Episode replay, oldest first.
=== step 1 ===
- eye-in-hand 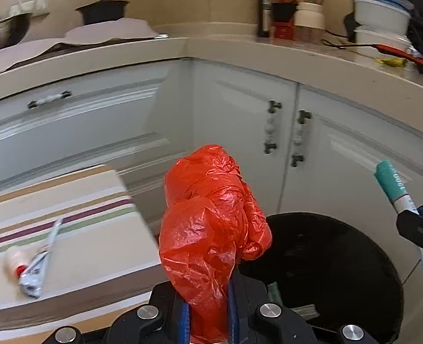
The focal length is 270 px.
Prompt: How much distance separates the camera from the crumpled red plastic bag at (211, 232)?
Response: Roughly 0.095 metres.

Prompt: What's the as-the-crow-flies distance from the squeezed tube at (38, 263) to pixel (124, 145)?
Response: Roughly 0.566 metres.

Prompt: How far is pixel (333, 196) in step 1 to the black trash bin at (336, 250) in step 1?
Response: Roughly 0.112 metres.

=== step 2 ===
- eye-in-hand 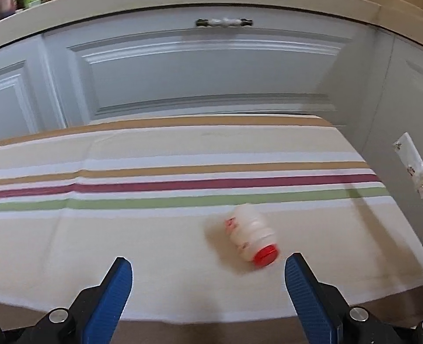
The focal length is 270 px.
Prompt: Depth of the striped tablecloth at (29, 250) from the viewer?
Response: Roughly 0.166 metres.

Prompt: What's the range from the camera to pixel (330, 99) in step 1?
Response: Roughly 0.425 metres.

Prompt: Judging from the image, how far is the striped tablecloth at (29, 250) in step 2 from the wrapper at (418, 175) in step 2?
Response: Roughly 0.305 metres.

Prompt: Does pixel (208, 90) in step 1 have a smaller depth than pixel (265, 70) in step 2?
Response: No.

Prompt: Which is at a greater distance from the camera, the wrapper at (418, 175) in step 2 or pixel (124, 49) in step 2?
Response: Pixel (124, 49) in step 2.

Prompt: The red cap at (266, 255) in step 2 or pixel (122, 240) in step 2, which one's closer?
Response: The red cap at (266, 255) in step 2.

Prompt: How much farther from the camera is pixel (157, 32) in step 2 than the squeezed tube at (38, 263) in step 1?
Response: 0.267 metres.

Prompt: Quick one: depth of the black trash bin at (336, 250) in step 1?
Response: Roughly 0.410 metres.

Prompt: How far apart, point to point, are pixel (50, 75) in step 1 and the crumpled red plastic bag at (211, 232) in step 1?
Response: Roughly 0.645 metres.

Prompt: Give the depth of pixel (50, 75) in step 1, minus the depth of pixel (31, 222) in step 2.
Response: 0.349 metres.

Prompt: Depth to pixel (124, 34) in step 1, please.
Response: Roughly 0.660 metres.

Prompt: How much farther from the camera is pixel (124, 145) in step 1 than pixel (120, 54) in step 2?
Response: 0.253 metres.

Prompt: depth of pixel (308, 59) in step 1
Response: Roughly 0.403 metres.

